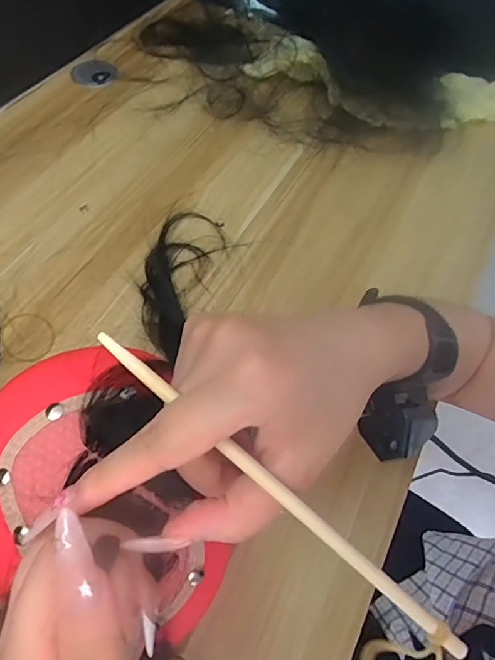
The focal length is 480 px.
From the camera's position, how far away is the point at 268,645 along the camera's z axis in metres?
0.315

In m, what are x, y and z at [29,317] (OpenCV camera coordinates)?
(-0.199, -0.012, 0.437)

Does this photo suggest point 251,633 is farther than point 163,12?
No

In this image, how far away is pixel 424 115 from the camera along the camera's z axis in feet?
1.978

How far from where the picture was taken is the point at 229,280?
0.472 metres

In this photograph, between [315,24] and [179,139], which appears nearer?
[179,139]

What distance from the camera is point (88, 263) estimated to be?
1.554 feet

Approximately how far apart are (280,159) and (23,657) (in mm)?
530

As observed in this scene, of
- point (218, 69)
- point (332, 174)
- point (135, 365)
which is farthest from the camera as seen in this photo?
point (218, 69)

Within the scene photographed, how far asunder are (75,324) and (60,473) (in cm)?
21.0

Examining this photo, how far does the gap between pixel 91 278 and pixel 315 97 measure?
37.7 cm

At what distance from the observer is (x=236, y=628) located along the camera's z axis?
31.7 centimetres

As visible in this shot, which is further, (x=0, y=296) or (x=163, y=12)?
(x=163, y=12)

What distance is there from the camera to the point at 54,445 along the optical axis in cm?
25.7

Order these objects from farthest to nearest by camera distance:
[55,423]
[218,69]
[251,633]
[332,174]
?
1. [218,69]
2. [332,174]
3. [251,633]
4. [55,423]

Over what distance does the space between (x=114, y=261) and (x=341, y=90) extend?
0.365 m

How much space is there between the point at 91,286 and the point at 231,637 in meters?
0.315

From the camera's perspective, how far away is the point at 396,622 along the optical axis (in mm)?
484

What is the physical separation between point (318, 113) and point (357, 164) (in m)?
0.094

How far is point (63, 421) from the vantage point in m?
0.262

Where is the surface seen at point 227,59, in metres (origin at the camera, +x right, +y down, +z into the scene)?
(-0.029, -0.391, 0.687)

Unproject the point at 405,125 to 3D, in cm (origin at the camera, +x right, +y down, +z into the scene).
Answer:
(20.1, -26.0, 60.2)

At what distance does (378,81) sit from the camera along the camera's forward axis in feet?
2.410
